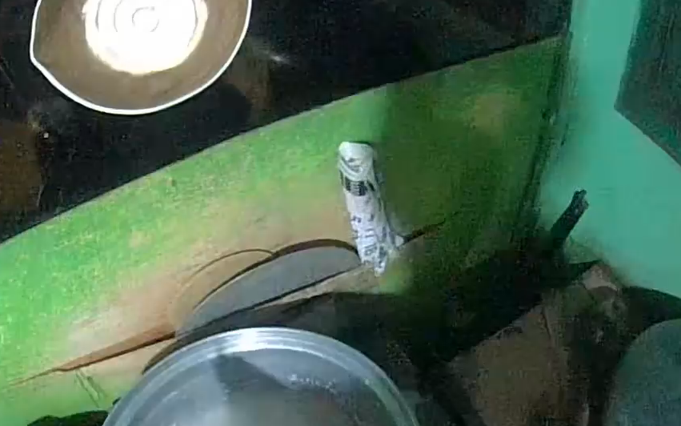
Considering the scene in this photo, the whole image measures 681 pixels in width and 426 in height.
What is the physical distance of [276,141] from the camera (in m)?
0.695

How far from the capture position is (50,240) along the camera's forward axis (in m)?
0.563

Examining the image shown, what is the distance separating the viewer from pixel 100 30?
44.2 centimetres

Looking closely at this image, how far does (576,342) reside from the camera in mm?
939

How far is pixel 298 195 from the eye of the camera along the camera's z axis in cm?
78.4

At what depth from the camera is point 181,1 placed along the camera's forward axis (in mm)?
460

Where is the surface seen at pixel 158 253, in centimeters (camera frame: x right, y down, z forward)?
(-26.8, 5.9, 68.9)

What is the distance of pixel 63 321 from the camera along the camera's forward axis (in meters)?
0.661

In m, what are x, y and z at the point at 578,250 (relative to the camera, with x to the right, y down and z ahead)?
(0.646, 0.080, 1.197)

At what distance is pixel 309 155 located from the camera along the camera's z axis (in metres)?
0.744

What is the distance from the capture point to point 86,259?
2.014 feet

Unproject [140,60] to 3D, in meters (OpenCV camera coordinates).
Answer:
(-0.201, -0.165, 0.473)
